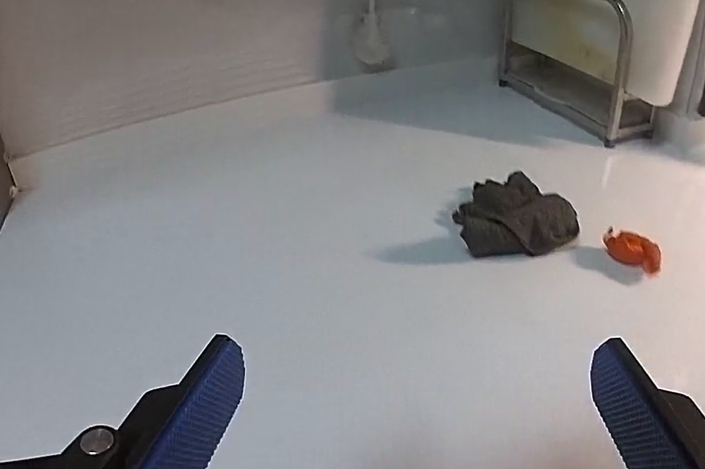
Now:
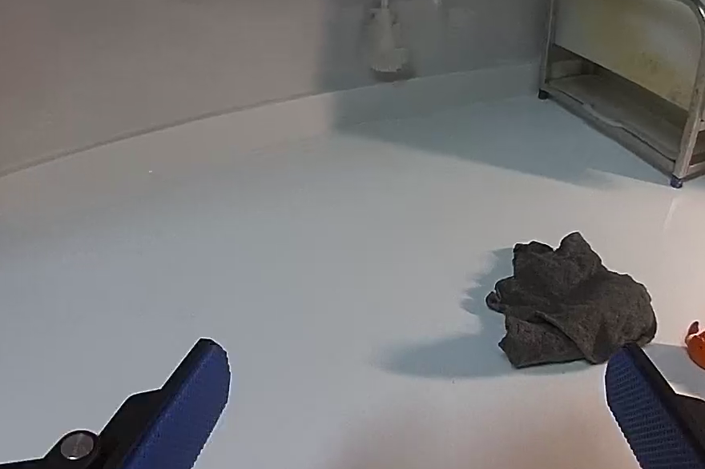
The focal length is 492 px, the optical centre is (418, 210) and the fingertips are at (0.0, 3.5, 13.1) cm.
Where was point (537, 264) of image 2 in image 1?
[490, 193]
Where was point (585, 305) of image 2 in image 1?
[521, 209]
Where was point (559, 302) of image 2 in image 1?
[504, 212]
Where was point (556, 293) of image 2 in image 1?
[503, 208]
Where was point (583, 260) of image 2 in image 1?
[524, 188]
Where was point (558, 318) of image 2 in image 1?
[502, 217]
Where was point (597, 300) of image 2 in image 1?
[530, 206]
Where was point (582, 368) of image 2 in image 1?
[525, 259]
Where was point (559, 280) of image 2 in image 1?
[506, 201]
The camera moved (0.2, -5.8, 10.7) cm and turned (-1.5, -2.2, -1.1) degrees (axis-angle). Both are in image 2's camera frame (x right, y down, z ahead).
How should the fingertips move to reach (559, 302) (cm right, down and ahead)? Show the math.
In image 1: (504, 212)
Lens distortion: small
Corrected for the turn = (504, 212) rotated by (1.5, 2.2, 1.1) degrees = (524, 201)
Shift in y = 201 − 302 = -101 px
Pixels from centre = 201 − 210 = -9 px
Depth = (focal length × move down − pixels from centre × move ahead) ÷ shift = (492 × (-5.8) − (-9) × 10.7) ÷ (-101) = (-2853.6 − (-96.3)) ÷ (-101) = -2757.3 ÷ (-101) = 27.3 cm
Right of the camera ≈ 8.1 cm
Down from the camera ≈ 5.3 cm
From the fingertips = (right, down, depth) − fingertips = (8.1, 5.3, 27.3) − (0.0, 3.5, 13.1) = (8.1, 1.8, 14.2) cm
Between the fingers? no
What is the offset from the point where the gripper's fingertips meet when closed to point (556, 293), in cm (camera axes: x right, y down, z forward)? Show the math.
In image 1: (503, 208)
Lens distortion: small
Corrected for the turn = (503, 208) rotated by (1.5, 2.2, 1.1) degrees = (523, 197)
Shift in y = 197 − 293 = -96 px
Pixels from centre = 197 − 210 = -13 px
Depth = (focal length × move down − pixels from centre × move ahead) ÷ shift = (492 × (-5.8) − (-13) × 10.7) ÷ (-96) = (-2853.6 − (-139.1)) ÷ (-96) = -2714.5 ÷ (-96) = 28.3 cm
Right of the camera ≈ 8.2 cm
Down from the camera ≈ 5.0 cm
From the fingertips = (right, down, depth) − fingertips = (8.2, 5.0, 28.3) − (0.0, 3.5, 13.1) = (8.2, 1.5, 15.2) cm
Between the fingers? no
